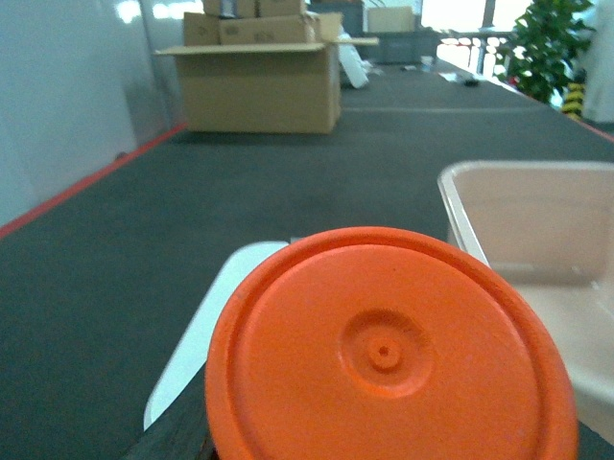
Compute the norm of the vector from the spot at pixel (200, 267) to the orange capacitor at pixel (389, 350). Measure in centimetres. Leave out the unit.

52.9

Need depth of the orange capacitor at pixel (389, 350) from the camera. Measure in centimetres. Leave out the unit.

6.5

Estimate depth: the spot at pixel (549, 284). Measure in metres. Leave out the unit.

0.472

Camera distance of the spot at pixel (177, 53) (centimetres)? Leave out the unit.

100.1

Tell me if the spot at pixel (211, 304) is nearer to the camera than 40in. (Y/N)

Y

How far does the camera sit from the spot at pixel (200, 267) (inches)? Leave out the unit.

22.1

